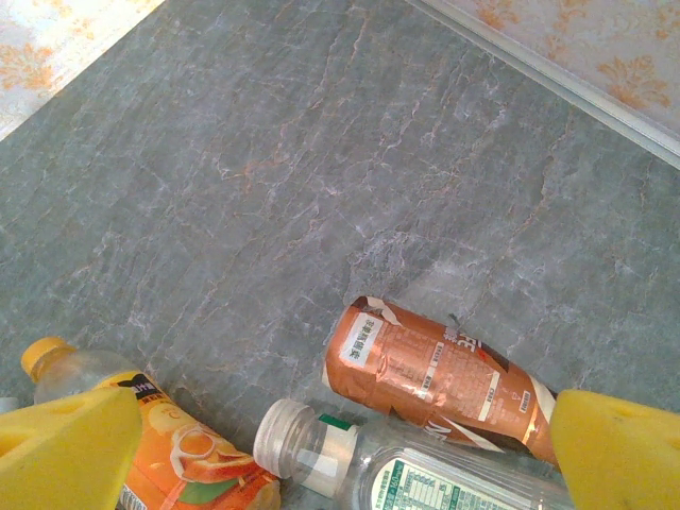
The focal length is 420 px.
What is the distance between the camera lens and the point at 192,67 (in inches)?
16.20

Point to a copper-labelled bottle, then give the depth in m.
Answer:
[436,388], 0.204 m

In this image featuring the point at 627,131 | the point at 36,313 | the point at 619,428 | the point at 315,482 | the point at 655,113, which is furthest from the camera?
the point at 36,313

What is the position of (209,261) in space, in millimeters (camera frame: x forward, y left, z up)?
(331, 107, -8)

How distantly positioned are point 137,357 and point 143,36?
347mm

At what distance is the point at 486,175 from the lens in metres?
0.295

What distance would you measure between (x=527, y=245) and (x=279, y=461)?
0.658 feet

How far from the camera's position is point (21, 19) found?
397mm

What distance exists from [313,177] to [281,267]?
0.077 metres

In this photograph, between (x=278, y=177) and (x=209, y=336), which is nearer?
(x=209, y=336)

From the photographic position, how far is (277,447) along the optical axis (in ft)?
0.736

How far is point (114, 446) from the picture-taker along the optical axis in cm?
8.4

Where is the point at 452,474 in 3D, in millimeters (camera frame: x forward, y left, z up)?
(189, -50, -102)

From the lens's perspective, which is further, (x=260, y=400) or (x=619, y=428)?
(x=260, y=400)

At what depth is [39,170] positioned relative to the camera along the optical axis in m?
0.421

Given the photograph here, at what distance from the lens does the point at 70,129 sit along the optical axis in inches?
16.89

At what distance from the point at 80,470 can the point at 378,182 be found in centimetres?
26.9

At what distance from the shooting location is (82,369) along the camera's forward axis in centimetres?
27.2
